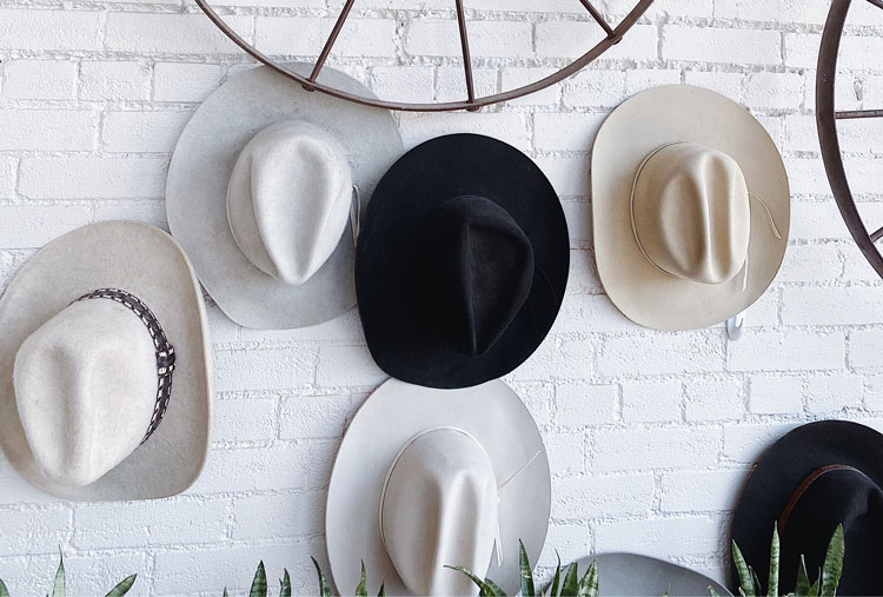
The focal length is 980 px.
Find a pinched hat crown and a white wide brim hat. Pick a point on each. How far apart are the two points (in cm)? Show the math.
Pinched hat crown: at (290, 199), depth ~ 125.4 cm
White wide brim hat: at (213, 178), depth ~ 134.6 cm
Gap in the image plane ~ 12.6 cm
Depth gap = 134.6 - 125.4 = 9.2 cm
Distance = sqrt(gap in the image plane**2 + depth gap**2) = sqrt(12.6**2 + 9.2**2) = 15.6 cm
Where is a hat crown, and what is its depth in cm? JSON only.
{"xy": [86, 390], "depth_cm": 115.3}
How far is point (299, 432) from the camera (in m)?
1.42
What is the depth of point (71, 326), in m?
1.18
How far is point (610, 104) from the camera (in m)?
1.47
